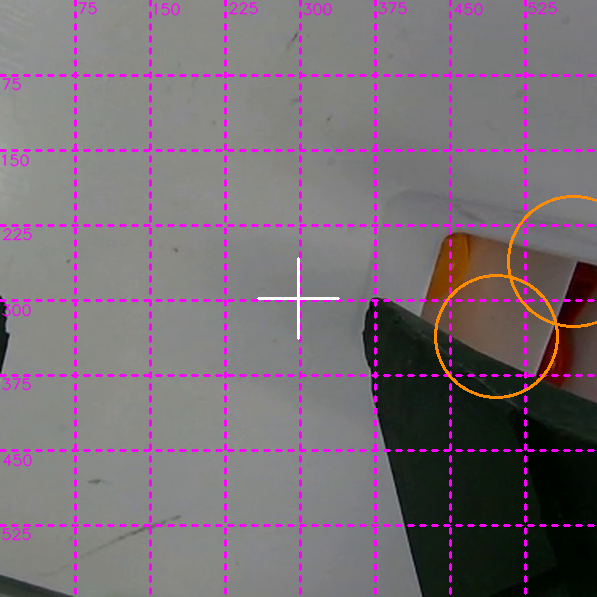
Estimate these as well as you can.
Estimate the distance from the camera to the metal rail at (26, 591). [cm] 40.1 centimetres, roughly.
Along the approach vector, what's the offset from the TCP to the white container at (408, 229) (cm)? It's 11.3 centimetres.
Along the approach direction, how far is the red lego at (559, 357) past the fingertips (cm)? 6.7 centimetres.
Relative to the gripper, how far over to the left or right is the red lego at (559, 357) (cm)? Roughly 17.6 centimetres to the right for the red lego at (559, 357).
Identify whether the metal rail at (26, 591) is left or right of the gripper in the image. The metal rail at (26, 591)? left.
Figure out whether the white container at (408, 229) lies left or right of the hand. Going by the photo, right.
